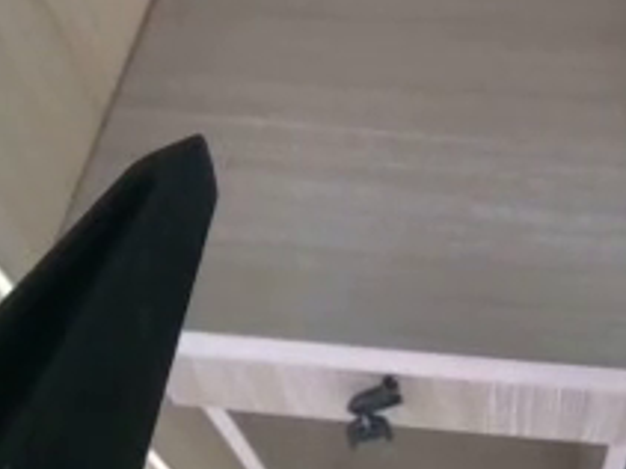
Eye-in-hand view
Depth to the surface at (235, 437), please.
72.3 centimetres
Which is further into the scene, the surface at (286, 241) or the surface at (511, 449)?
The surface at (511, 449)
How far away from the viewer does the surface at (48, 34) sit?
50.7 centimetres
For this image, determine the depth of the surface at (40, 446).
9.0 centimetres
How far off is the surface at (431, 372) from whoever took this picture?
47.9 centimetres
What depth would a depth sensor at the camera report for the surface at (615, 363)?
44.8 centimetres
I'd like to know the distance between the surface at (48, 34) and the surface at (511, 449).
70.3 centimetres
